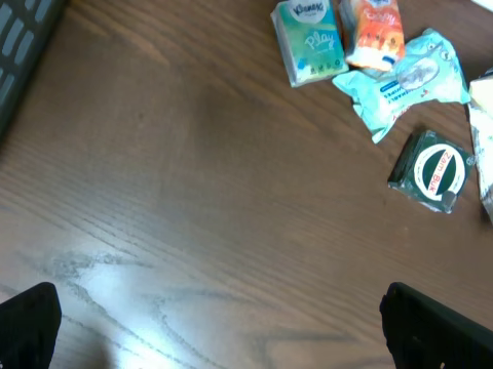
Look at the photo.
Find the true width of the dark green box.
2.6 in.
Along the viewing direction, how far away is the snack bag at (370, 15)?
11.4 in.
